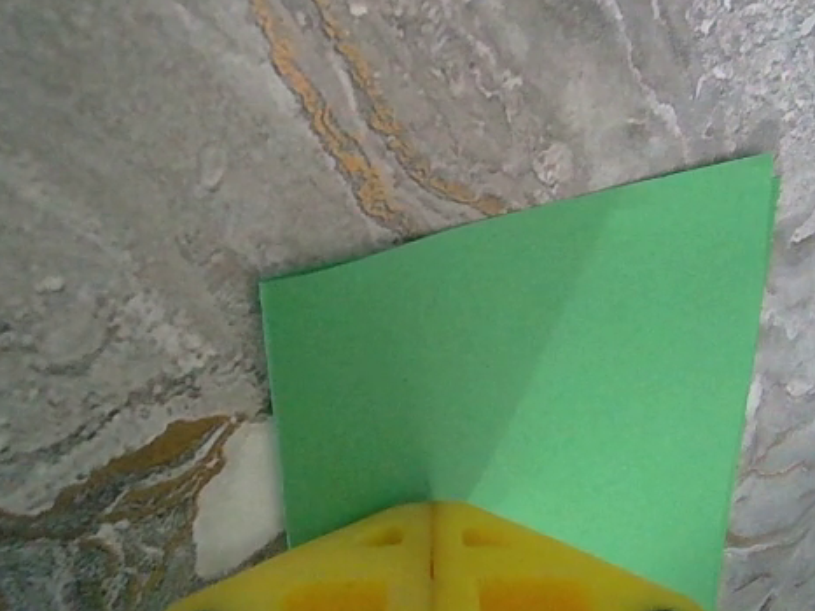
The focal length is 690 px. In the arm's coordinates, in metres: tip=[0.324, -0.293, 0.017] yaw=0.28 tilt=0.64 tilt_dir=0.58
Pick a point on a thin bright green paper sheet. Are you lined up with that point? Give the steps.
Thin bright green paper sheet: pixel (539, 366)
Going straight down, the gripper lands at: (420, 536)
Gap right in the image: about 0.022 m
Gap up in the image: about 0.021 m
Image right, in the arm's axes = (cos(yaw), sin(yaw)) = (cos(0.28), sin(0.28)) = (0.961, 0.276)
Image up, in the arm's axes = (-sin(yaw), cos(yaw)) = (-0.276, 0.961)
Move = gap right * image right + gap up * image up = 0.022 * (0.961, 0.276) + 0.021 * (-0.276, 0.961) = (0.015, 0.026) m
New position = tip + move = (0.324, -0.293) + (0.015, 0.026) = (0.339, -0.267) m
Distance to move = sqrt(0.015^2 + 0.026^2) = 0.030 m
Lined up (within 0.02 m)? 0.030 >= 0.02, so no
